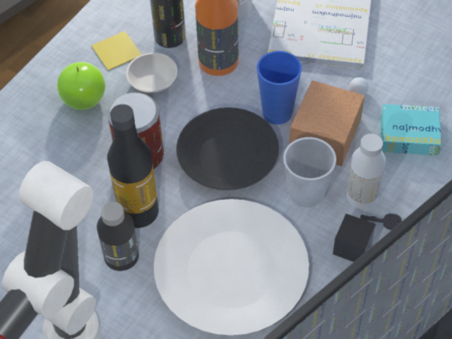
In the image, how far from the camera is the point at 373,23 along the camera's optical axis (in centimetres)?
164.2

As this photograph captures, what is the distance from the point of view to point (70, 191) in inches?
41.95

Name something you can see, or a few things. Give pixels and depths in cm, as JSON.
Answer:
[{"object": "tile", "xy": [116, 50], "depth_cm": 161.5}, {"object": "cup", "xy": [308, 164], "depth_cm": 143.7}]

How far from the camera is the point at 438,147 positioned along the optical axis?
1.466m

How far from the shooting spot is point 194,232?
1.402 m

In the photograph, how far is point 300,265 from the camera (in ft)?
4.466

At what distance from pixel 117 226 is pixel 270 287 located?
0.756ft

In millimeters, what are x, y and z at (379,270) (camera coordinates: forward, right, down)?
(891, 140, 92)

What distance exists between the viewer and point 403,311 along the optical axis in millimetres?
1055

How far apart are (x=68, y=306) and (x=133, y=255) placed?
173 mm

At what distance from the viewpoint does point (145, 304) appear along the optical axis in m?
1.348

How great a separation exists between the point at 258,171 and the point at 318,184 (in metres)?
0.117

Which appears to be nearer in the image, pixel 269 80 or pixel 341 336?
pixel 341 336

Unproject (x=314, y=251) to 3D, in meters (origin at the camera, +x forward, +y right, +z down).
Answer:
(1.391, 0.126, 0.117)

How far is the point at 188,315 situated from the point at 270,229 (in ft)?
0.587

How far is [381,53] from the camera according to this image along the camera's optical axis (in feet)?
5.263

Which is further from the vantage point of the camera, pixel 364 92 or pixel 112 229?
pixel 364 92
